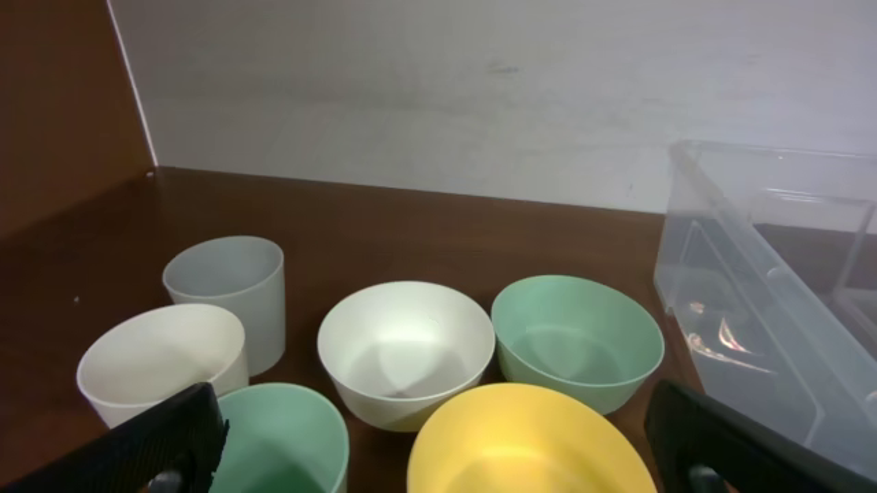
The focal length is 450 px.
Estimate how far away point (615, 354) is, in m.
0.34
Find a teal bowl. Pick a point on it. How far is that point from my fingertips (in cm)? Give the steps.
Where the fingertips would meet: at (436, 404), depth ≈ 9.5 cm
Teal bowl: at (580, 340), depth ≈ 36.6 cm
Ahead = object depth − fingertip depth = 36.6 − 9.5 = 27.1 cm
Right of the fingertips ≈ 11.6 cm
Down from the fingertips ≈ 4.3 cm
Straight-line distance = √(ahead² + right² + down²) = √(27.1² + 11.6² + 4.3²) = 29.8 cm
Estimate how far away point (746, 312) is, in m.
0.27
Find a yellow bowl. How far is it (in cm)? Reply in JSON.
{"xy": [513, 438], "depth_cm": 26.6}
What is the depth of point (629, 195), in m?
0.59
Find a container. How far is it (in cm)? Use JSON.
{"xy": [406, 341], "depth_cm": 35.4}
